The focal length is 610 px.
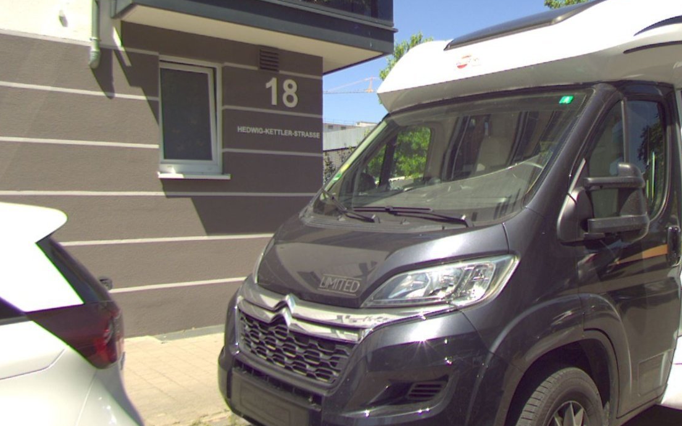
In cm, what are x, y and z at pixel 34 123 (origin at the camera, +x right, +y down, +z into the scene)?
(-302, -87, 629)

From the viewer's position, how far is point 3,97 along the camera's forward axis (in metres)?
6.15

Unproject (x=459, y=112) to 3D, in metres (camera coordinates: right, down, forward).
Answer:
(0.76, -0.62, 3.85)

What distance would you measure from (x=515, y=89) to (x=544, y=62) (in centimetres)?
27

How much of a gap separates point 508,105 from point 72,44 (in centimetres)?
491

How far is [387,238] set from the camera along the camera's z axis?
112 inches

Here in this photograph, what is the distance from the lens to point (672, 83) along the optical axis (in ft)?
11.2

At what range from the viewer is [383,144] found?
14.3 ft

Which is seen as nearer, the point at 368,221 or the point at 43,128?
the point at 368,221

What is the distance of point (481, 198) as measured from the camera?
2.87 m

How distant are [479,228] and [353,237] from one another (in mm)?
669

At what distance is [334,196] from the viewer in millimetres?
3901

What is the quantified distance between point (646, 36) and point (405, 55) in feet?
6.17

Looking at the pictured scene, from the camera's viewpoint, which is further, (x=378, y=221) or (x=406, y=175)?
(x=406, y=175)

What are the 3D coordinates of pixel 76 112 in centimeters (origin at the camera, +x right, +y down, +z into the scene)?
(-271, -100, 652)

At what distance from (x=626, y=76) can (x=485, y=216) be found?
3.88 feet

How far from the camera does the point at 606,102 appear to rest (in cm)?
302

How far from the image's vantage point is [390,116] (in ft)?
14.2

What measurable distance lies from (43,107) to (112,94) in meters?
0.69

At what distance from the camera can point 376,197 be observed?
3637 mm

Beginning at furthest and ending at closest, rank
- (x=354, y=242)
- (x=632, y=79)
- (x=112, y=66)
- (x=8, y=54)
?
(x=112, y=66) > (x=8, y=54) > (x=632, y=79) > (x=354, y=242)

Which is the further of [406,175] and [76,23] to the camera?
[76,23]

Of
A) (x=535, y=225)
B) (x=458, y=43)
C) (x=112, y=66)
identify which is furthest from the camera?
(x=112, y=66)
